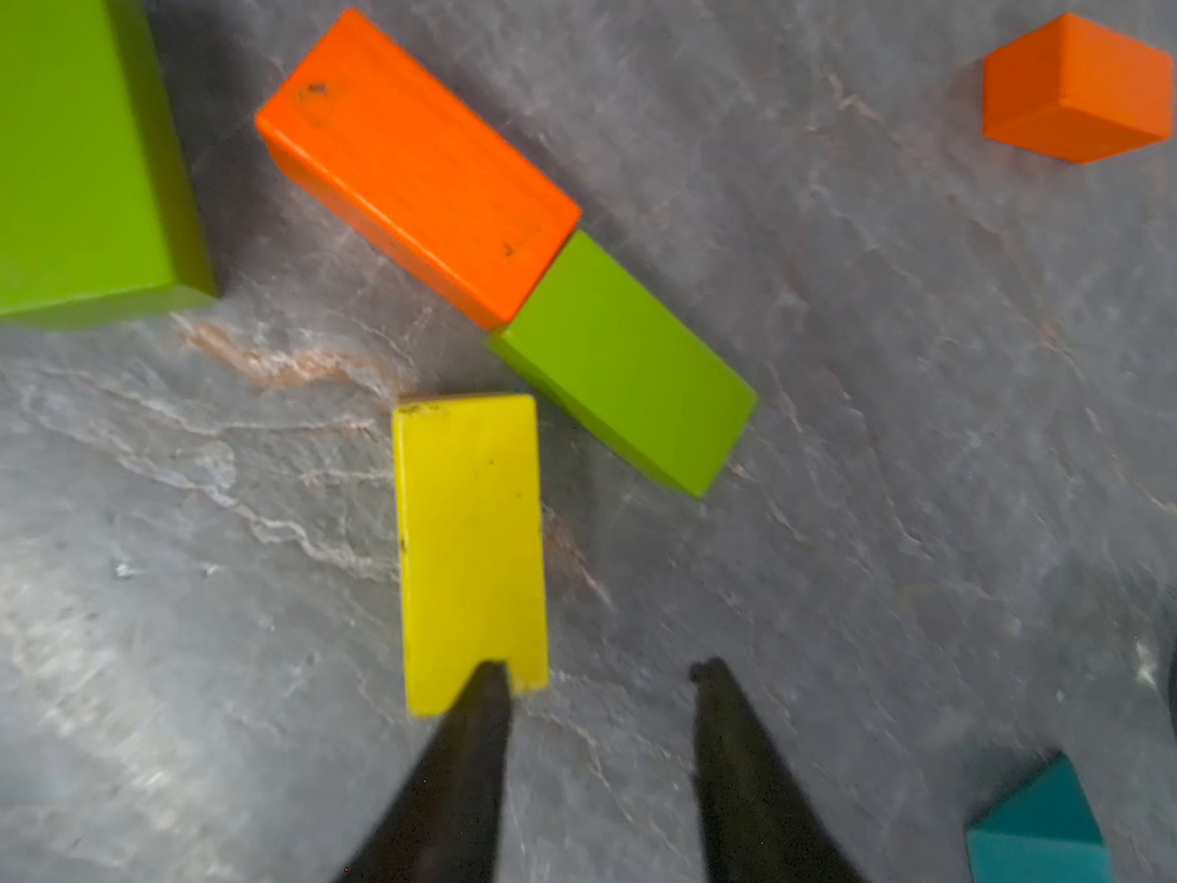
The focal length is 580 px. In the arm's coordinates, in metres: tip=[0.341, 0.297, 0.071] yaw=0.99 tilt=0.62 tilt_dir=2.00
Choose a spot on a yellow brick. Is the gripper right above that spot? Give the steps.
Yellow brick: at (471, 548)
Going straight down, the gripper lands at: (542, 631)
Error right in the image ≈ -0.017 m
Error up in the image ≈ 0.018 m
Image right, in the arm's axes = (cos(yaw), sin(yaw)) = (cos(0.99), sin(0.99)) = (0.549, 0.836)
Image up, in the arm's axes = (-sin(yaw), cos(yaw)) = (-0.836, 0.549)
Move = error right × image right + error up × image up = -0.017 × (0.549, 0.836) + 0.018 × (-0.836, 0.549) = (-0.024, -0.004) m
New position = tip + move = (0.341, 0.297) + (-0.024, -0.004) = (0.317, 0.293) m
Length of the move = √((-0.024)² + (-0.004)²) = 0.024 m
Lined up (within 0.02 m)? 0.024 ≥ 0.02, so no
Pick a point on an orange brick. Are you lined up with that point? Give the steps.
Orange brick: at (416, 163)
Going straight down, the gripper lands at: (542, 631)
Error right in the image ≈ -0.029 m
Error up in the image ≈ 0.091 m
Image right, in the arm's axes = (cos(yaw), sin(yaw)) = (cos(0.99), sin(0.99)) = (0.549, 0.836)
Image up, in the arm's axes = (-sin(yaw), cos(yaw)) = (-0.836, 0.549)
Move = error right × image right + error up × image up = -0.029 × (0.549, 0.836) + 0.091 × (-0.836, 0.549) = (-0.092, 0.026) m
New position = tip + move = (0.341, 0.297) + (-0.092, 0.026) = (0.249, 0.323) m
Length of the move = √((-0.092)² + 0.026²) = 0.096 m
Lined up (within 0.02 m)? 0.096 ≥ 0.02, so no
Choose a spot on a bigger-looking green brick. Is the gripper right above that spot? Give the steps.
Bigger-looking green brick: at (32, 109)
Going straight down, the gripper lands at: (542, 631)
Error right in the image ≈ -0.089 m
Error up in the image ≈ 0.091 m
Image right, in the arm's axes = (cos(yaw), sin(yaw)) = (cos(0.99), sin(0.99)) = (0.549, 0.836)
Image up, in the arm's axes = (-sin(yaw), cos(yaw)) = (-0.836, 0.549)
Move = error right × image right + error up × image up = -0.089 × (0.549, 0.836) + 0.091 × (-0.836, 0.549) = (-0.125, -0.024) m
New position = tip + move = (0.341, 0.297) + (-0.125, -0.024) = (0.216, 0.273) m
Length of the move = √((-0.125)² + (-0.024)²) = 0.127 m
Lined up (within 0.02 m)? 0.127 ≥ 0.02, so no
